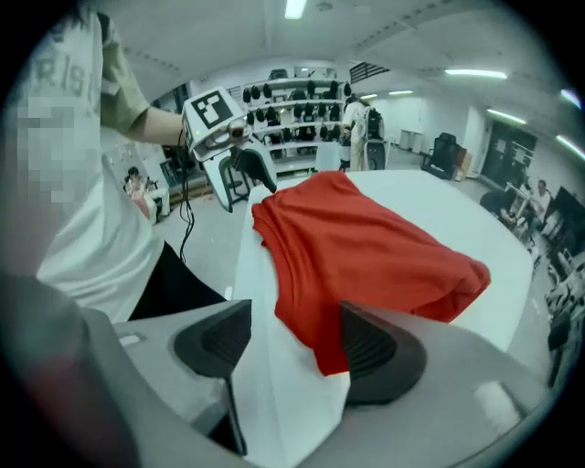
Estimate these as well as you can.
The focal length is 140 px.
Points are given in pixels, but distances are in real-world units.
Kindly provide the distance between the spot at <276, 307> and the spot at <410, 162>. No need to be exact. I'd say 17 ft.
Give me the depth of the spot at <410, 162>. No need to be exact. 10 ft, roughly.
Tell me if the spot at <206, 214> is farther away than the spot at <276, 307>. yes
Distance from camera: which is greater, the spot at <243, 212> or the spot at <357, 177>? The spot at <243, 212> is the more distant one.
For the spot at <214, 231> and the spot at <256, 283>, which is farther from the camera? The spot at <214, 231> is the farther one.
